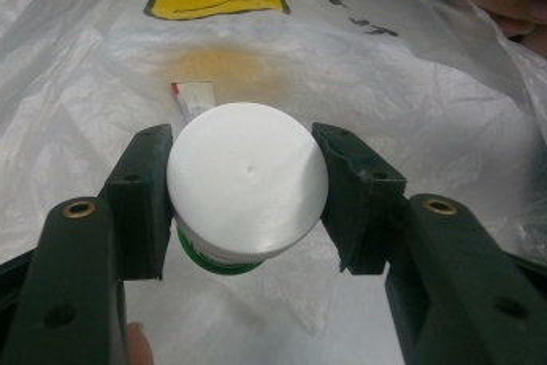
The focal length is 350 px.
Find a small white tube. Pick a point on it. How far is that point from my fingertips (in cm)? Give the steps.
Where the fingertips would meet: pixel (239, 160), depth ≈ 10.8 cm
Small white tube: pixel (194, 99), depth ≈ 25.9 cm
Ahead = object depth − fingertip depth = 25.9 − 10.8 = 15.1 cm
Right of the fingertips ≈ -2.7 cm
Down from the fingertips ≈ -5.2 cm
Straight-line distance = √(ahead² + right² + down²) = √(15.1² + (-2.7)² + (-5.2)²) = 16.2 cm
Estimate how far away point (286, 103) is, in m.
0.280
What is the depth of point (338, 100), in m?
0.290
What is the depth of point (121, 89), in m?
0.263
